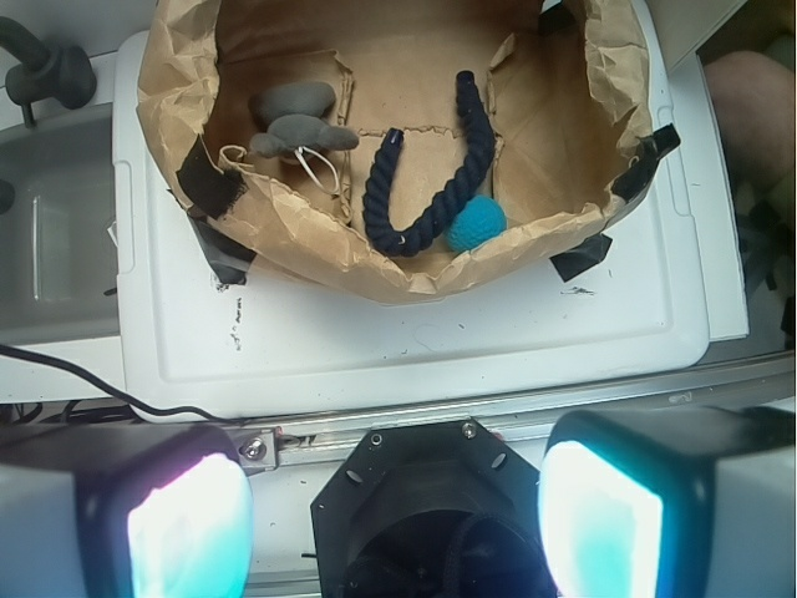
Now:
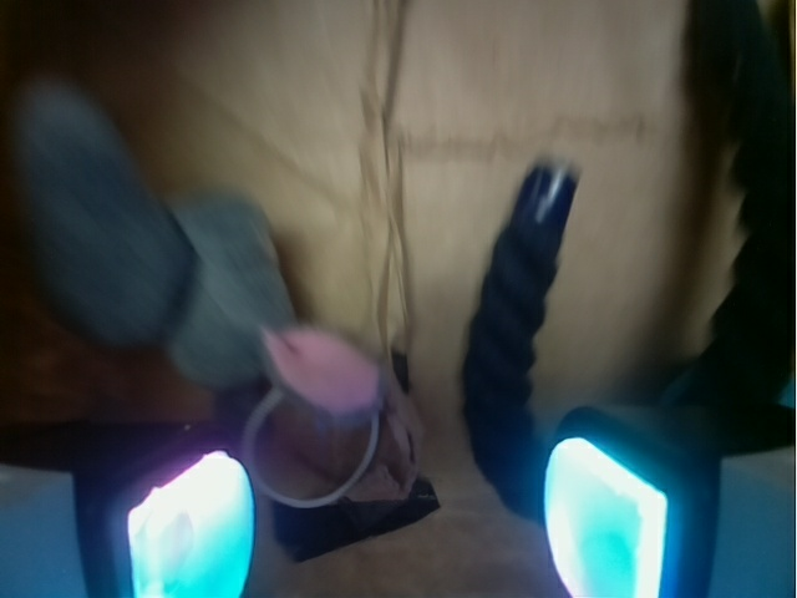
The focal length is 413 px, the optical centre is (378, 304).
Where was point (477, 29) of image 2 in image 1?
[376, 97]
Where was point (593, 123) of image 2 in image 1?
[417, 128]
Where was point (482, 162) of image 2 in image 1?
[378, 140]
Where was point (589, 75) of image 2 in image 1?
[415, 112]
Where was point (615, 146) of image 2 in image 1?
[425, 135]
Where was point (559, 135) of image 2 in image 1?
[405, 131]
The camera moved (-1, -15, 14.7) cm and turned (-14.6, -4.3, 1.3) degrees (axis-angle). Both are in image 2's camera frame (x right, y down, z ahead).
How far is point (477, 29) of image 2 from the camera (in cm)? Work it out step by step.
Same point in image 1: (376, 97)
Lens distortion: too large to triangulate
Depth by eye ≈ 9.7 cm
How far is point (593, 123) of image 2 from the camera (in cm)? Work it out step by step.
Same point in image 1: (417, 128)
Lens distortion: too large to triangulate
Depth by eye ≈ 10.0 cm
